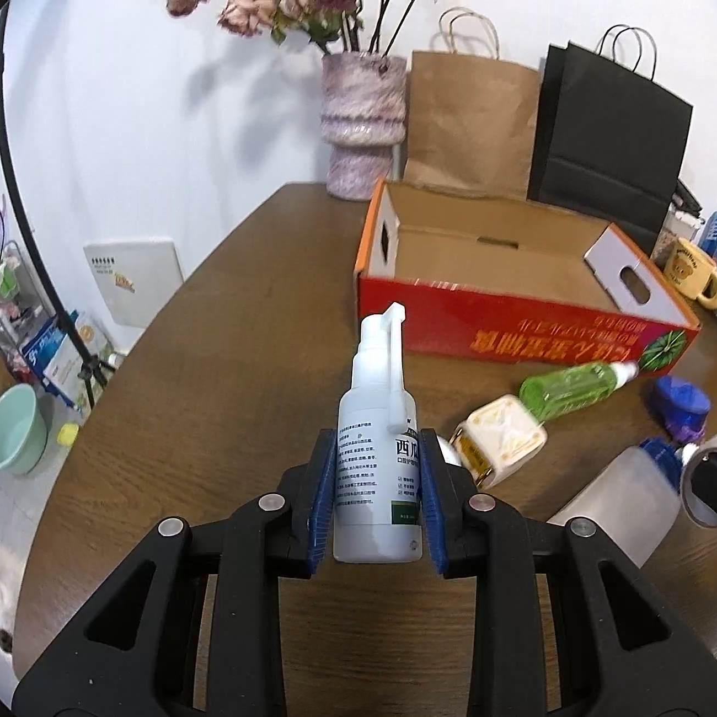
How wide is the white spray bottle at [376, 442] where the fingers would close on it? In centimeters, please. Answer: 2.6 centimeters.
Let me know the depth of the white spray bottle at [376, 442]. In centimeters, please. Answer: 10.2 centimeters.
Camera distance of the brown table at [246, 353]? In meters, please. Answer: 0.258 meters.
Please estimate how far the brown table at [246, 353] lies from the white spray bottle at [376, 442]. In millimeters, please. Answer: 188 millimeters.
